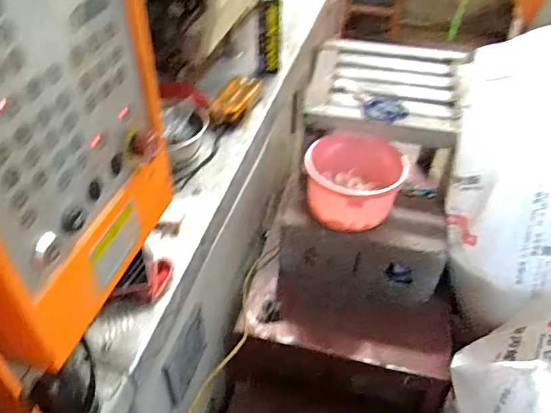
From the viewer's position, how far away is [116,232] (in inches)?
21.03

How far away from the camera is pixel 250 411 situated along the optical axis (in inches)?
47.33

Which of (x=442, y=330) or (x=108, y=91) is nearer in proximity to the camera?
(x=108, y=91)

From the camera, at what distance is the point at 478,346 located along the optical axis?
1.00m

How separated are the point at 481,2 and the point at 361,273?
1851 mm

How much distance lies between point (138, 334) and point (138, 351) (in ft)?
0.09

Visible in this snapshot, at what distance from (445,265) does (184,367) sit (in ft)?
2.00

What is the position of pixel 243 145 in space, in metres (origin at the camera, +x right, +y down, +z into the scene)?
(-0.068, -0.128, 1.031)

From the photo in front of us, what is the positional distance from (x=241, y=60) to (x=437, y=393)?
0.95m

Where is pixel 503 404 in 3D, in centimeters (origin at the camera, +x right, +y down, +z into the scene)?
(38.2, 33.5, 81.0)

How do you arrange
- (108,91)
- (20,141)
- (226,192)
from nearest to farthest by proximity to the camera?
(20,141) < (108,91) < (226,192)

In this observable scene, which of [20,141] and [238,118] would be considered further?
[238,118]

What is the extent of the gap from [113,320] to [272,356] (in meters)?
0.58

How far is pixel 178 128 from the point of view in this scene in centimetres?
95.0

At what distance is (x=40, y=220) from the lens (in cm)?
42.0

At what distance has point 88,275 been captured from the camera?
0.49 metres

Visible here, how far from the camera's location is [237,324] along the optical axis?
1.10 metres

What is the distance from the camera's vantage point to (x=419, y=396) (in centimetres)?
103.1

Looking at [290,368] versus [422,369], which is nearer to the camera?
[422,369]

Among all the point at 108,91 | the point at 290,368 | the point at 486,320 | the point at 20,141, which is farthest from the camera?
the point at 290,368

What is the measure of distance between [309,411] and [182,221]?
24.50 inches

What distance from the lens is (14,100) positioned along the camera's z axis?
1.210 feet

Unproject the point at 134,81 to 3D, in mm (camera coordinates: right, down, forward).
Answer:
(-155, -136, 534)
